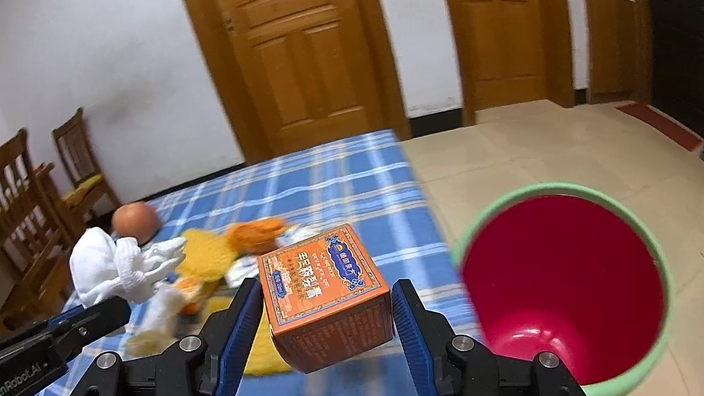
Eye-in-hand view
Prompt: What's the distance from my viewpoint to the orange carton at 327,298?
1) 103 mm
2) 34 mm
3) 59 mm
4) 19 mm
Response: 1) 103 mm

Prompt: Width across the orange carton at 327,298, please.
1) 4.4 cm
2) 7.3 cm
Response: 1) 4.4 cm

